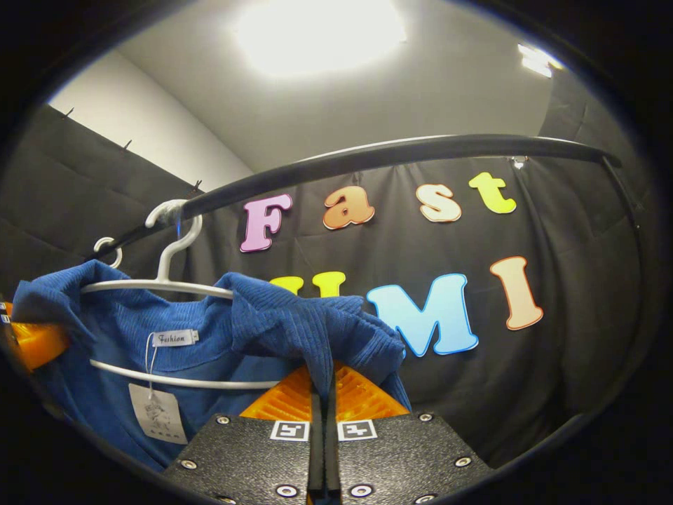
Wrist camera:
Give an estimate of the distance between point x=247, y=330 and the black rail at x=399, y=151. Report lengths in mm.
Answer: 157
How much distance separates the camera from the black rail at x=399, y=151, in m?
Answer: 0.124
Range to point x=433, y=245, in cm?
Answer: 77.5
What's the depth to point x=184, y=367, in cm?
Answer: 13.4
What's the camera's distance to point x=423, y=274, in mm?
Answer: 731
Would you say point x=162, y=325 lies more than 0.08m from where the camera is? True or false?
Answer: true
